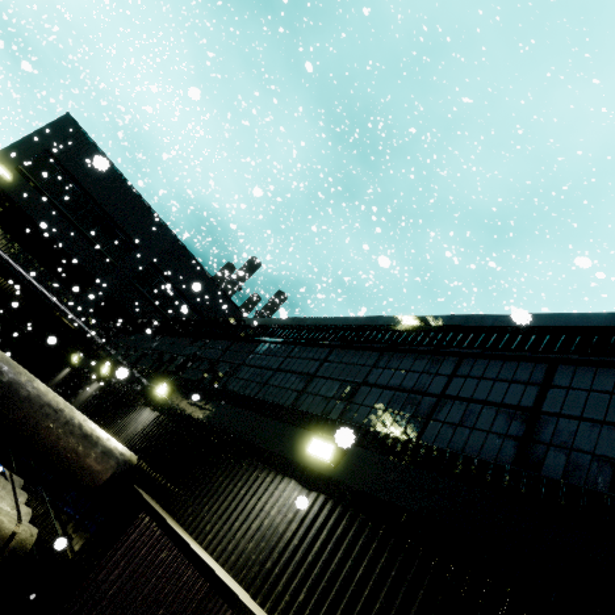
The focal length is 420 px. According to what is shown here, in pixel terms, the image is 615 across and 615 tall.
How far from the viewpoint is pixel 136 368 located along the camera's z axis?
44.6ft

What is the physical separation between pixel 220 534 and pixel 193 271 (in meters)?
25.3

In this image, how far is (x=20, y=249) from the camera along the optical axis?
77.9 ft

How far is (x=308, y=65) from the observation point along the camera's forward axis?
727 centimetres

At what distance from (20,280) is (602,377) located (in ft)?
83.6

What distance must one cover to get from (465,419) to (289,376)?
3.80m

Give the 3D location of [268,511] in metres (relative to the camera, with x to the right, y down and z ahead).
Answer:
(-0.48, 2.60, 5.34)

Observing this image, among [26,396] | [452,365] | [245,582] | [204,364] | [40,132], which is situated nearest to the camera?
[245,582]

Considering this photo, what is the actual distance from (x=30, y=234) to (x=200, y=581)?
22835mm

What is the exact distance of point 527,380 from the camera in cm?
466

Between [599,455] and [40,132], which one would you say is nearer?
[599,455]

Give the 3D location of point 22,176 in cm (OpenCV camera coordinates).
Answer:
(-1533, -704, 2392)

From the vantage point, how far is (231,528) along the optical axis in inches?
217

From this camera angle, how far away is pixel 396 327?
6.66 meters

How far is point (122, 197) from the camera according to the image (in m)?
26.9

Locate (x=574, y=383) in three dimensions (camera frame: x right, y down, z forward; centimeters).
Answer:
(284, 81, 427)

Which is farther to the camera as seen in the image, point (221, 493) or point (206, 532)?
point (221, 493)

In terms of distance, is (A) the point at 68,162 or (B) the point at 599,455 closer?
(B) the point at 599,455

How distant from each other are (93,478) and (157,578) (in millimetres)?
2123

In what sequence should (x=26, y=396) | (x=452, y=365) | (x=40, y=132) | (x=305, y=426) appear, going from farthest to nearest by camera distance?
(x=40, y=132) → (x=26, y=396) → (x=305, y=426) → (x=452, y=365)

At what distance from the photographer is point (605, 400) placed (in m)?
3.94

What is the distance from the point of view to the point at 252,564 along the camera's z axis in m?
4.85

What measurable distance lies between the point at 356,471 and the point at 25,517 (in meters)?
7.88
